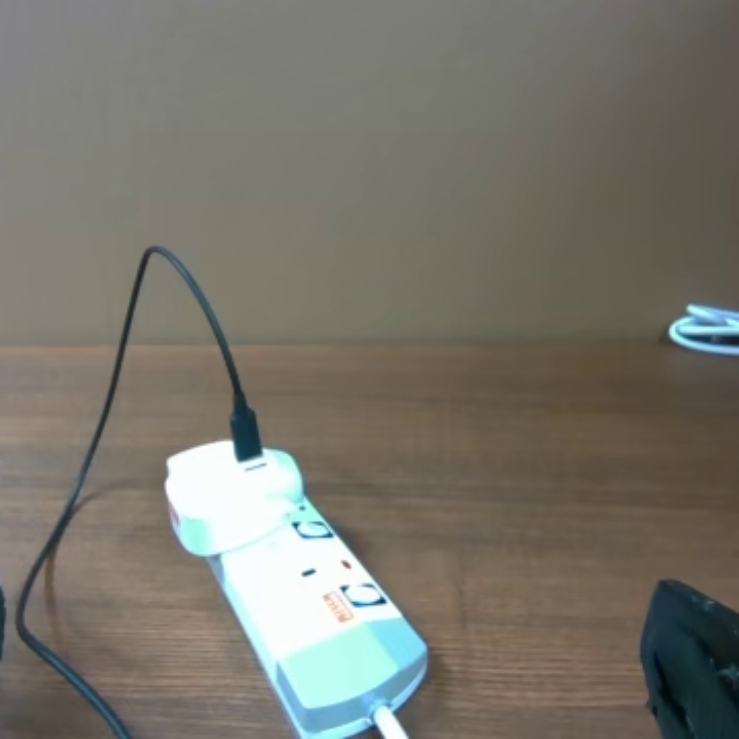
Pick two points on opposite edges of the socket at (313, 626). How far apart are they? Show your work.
Actual size ≈ 6.5 cm
Endpoints: (259, 660), (380, 586)
Apparent size = √((380 − 259)² + (660 − 586)²) = 142 px
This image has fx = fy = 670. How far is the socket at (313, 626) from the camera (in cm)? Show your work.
Distance = focal length × actual size ÷ apparent size = 670 × 6.5 ÷ 142 = 30.7 cm
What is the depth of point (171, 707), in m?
0.288
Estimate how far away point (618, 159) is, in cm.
56.6
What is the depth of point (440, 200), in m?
0.586
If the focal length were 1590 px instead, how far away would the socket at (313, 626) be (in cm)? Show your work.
Distance = focal length × actual size ÷ apparent size = 1590 × 6.5 ÷ 142 = 72.8 cm
